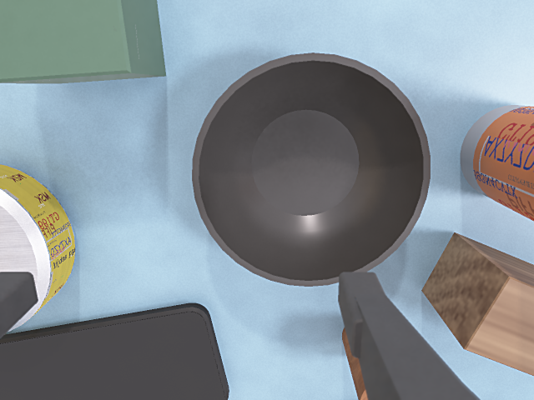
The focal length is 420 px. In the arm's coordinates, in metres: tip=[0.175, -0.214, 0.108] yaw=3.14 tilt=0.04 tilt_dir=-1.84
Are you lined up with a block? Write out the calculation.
Block: at (79, 41)
Going straight down, the gripper lands at: (219, 210)
Offset right in the picture ≈ -0.044 m
Offset up in the picture ≈ 0.074 m
Picture right, in the arm's axes = (cos(yaw), sin(yaw)) = (cos(3.14), sin(3.14)) = (-1.000, 0.002)
Picture up, in the arm's axes = (-sin(yaw), cos(yaw)) = (-0.002, -1.000)
Move = offset right · picture right + offset up · picture up = -0.044 · (-1.000, 0.002) + 0.074 · (-0.002, -1.000) = (0.044, -0.074) m
Target = tip + move = (0.175, -0.214) + (0.044, -0.074) = (0.219, -0.288) m
Length of the move = √(0.044² + (-0.074)²) = 0.086 m
Lined up (within 0.02 m)? 0.086 ≥ 0.02, so no
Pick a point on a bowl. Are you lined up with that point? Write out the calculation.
Bowl: at (310, 169)
Going straight down, the gripper lands at: (219, 210)
Offset right in the picture ≈ 0.045 m
Offset up in the picture ≈ 0.015 m
Picture right, in the arm's axes = (cos(yaw), sin(yaw)) = (cos(3.14), sin(3.14)) = (-1.000, 0.002)
Picture up, in the arm's axes = (-sin(yaw), cos(yaw)) = (-0.002, -1.000)
Move = offset right · picture right + offset up · picture up = 0.045 · (-1.000, 0.002) + 0.015 · (-0.002, -1.000) = (-0.045, -0.015) m
Target = tip + move = (0.175, -0.214) + (-0.045, -0.015) = (0.130, -0.229) m
Length of the move = √((-0.045)² + (-0.015)²) = 0.047 m
Lined up (within 0.02 m)? 0.047 ≥ 0.02, so no
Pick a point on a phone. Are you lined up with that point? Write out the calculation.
Phone: at (117, 358)
Going straight down, the gripper lands at: (219, 210)
Offset right in the picture ≈ -0.065 m
Offset up in the picture ≈ -0.093 m
Picture right, in the arm's axes = (cos(yaw), sin(yaw)) = (cos(3.14), sin(3.14)) = (-1.000, 0.002)
Picture up, in the arm's axes = (-sin(yaw), cos(yaw)) = (-0.002, -1.000)
Move = offset right · picture right + offset up · picture up = -0.065 · (-1.000, 0.002) + (-0.093) · (-0.002, -1.000) = (0.065, 0.093) m
Target = tip + move = (0.175, -0.214) + (0.065, 0.093) = (0.240, -0.121) m
Length of the move = √(0.065² + 0.093²) = 0.113 m
Lined up (within 0.02 m)? 0.113 ≥ 0.02, so no
